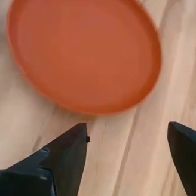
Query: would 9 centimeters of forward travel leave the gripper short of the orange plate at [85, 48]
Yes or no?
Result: Yes
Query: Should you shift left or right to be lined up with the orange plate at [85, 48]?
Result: That's left.
